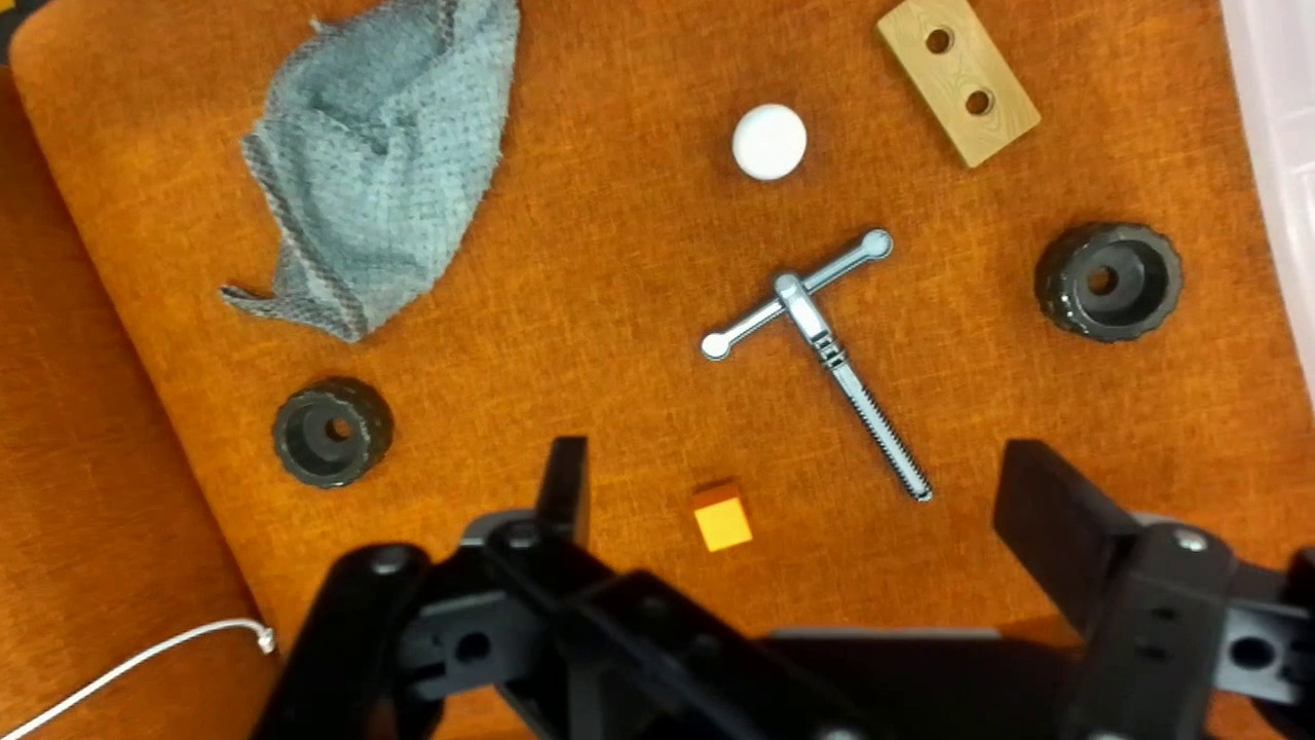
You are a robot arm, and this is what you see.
Does the white ball measure less than 6 cm from side to side?
(a) Yes
(b) No
(a)
